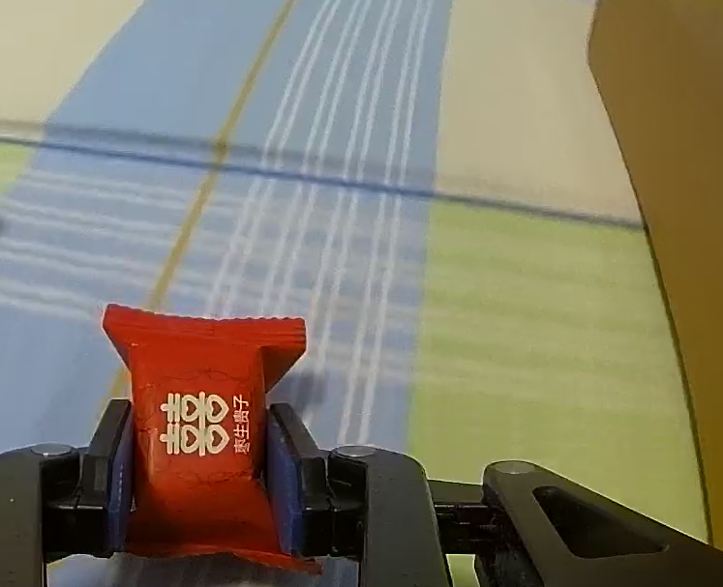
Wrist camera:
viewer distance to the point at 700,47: 0.191 m
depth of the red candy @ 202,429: 0.130 m
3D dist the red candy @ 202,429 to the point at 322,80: 0.190 m
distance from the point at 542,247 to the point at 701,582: 0.173 m
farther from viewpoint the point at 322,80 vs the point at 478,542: the point at 322,80
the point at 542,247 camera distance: 0.233 m
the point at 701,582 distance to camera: 0.067 m
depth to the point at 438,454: 0.180 m
